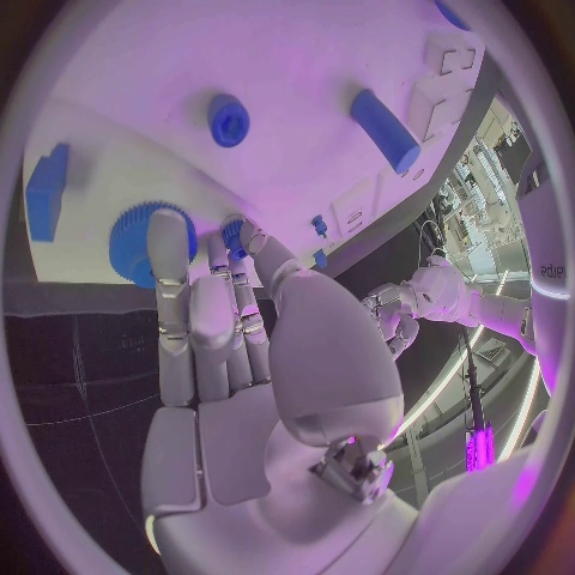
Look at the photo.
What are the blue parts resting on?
A white table or board

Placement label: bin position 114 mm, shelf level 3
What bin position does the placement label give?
114 mm

For this image, determine the depth of the small blue peg near (232, 235). Report lengths in centimeters. Number only.
11.7

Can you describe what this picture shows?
A robot hand with light grey fingers reaches toward blue parts on a pale surface, with another robot hand and a brightly lit room in the background.

